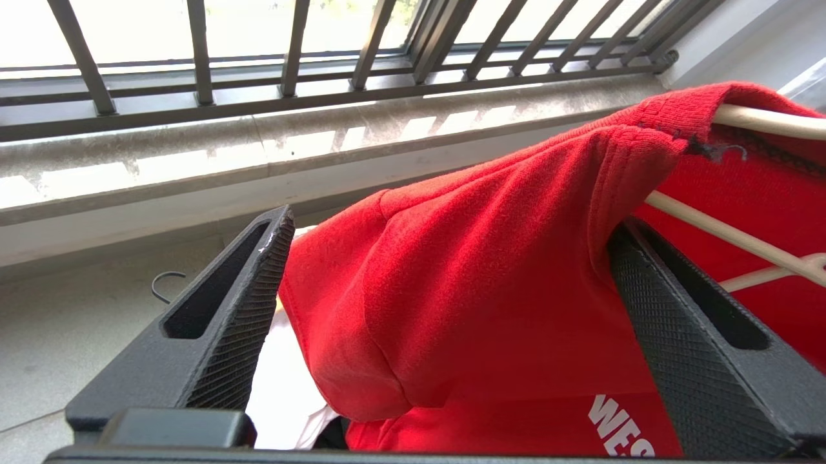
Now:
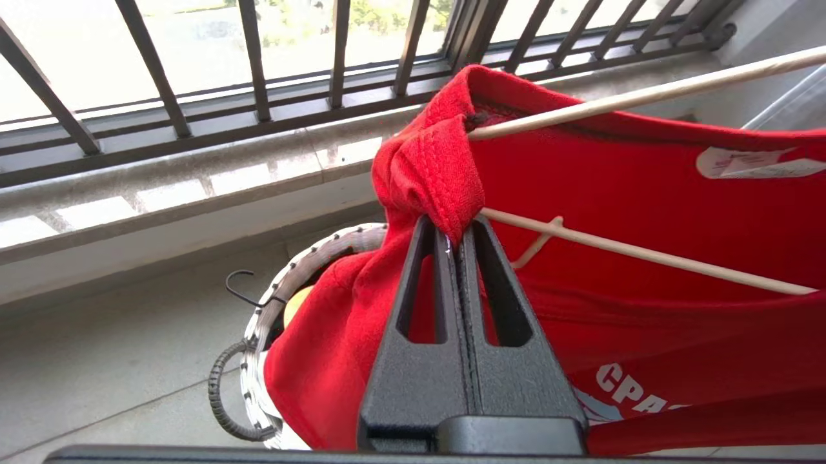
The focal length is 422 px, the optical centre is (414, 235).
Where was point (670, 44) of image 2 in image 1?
[621, 63]
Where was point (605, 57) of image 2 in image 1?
[562, 70]
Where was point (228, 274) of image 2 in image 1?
[156, 275]
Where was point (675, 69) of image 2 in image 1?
[622, 88]
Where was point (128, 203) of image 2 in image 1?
[31, 185]
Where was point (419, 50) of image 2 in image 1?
[382, 43]
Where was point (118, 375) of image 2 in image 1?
[8, 384]
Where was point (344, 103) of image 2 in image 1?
[298, 92]
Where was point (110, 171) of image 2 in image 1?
[7, 147]
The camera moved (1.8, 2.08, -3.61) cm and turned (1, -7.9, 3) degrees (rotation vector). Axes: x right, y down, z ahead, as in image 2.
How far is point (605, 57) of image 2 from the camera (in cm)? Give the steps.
Match in image 1: (562, 70)
Lens distortion: small
Corrected for the turn = (562, 70) rotated by (-1, 7.9, -3) degrees = (620, 59)
Parallax in x = 620 − 605 = 15 px
Pixels from centre = 620 − 414 = 206 px
Depth = (focal length × move right − pixels from centre × move ahead) ÷ parallax = (422 × 1.8 − 206 × (-3.61)) ÷ 15 = (759.6 − (-743.66)) ÷ 15 = 1503.26 ÷ 15 = 100.2 cm
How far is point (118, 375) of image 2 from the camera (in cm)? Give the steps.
Match in image 1: (8, 384)
Lens distortion: small
Corrected for the turn = (8, 384) rotated by (-1, 7.9, -3) degrees = (113, 393)
Parallax in y = 393 − 375 = 18 px
Pixels from centre = 393 − 235 = 158 px
Depth = (focal length × move down − pixels from centre × move ahead) ÷ parallax = (422 × 2.08 − 158 × (-3.61)) ÷ 18 = (877.76 − (-570.38)) ÷ 18 = 1448.14 ÷ 18 = 80.5 cm
